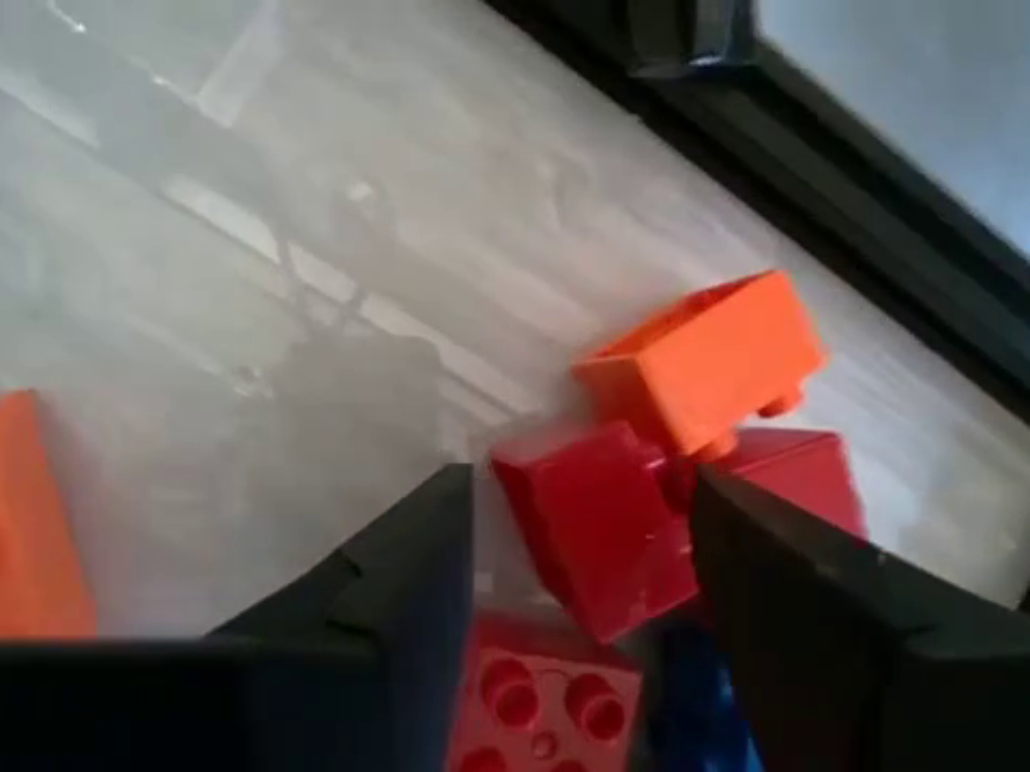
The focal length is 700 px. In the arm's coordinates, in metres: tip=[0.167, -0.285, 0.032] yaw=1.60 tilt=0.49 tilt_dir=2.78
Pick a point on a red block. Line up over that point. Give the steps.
Red block: at (606, 522)
Going straight down, the gripper lands at: (572, 502)
Offset right in the picture ≈ 0.006 m
Offset up in the picture ≈ -0.003 m
Picture right, in the arm's axes = (cos(yaw), sin(yaw)) = (cos(1.60), sin(1.60)) = (-0.029, 1.000)
Picture up, in the arm's axes = (-sin(yaw), cos(yaw)) = (-1.000, -0.029)
Move = offset right · picture right + offset up · picture up = 0.006 · (-0.029, 1.000) + (-0.003) · (-1.000, -0.029) = (0.003, 0.006) m
Target = tip + move = (0.167, -0.285) + (0.003, 0.006) = (0.170, -0.279) m
Distance to move = √(0.003² + 0.006²) = 0.007 m
Lined up to begin with (within 0.02 m)? 0.007 < 0.02, so yes
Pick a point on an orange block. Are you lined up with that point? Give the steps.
Orange block: at (702, 359)
Going straight down, the gripper lands at: (572, 502)
Offset right in the picture ≈ 0.022 m
Offset up in the picture ≈ 0.023 m
Picture right, in the arm's axes = (cos(yaw), sin(yaw)) = (cos(1.60), sin(1.60)) = (-0.029, 1.000)
Picture up, in the arm's axes = (-sin(yaw), cos(yaw)) = (-1.000, -0.029)
Move = offset right · picture right + offset up · picture up = 0.022 · (-0.029, 1.000) + 0.023 · (-1.000, -0.029) = (-0.024, 0.021) m
Target = tip + move = (0.167, -0.285) + (-0.024, 0.021) = (0.143, -0.264) m
Distance to move = √((-0.024)² + 0.021²) = 0.032 m
Lined up (within 0.02 m)? 0.032 ≥ 0.02, so no
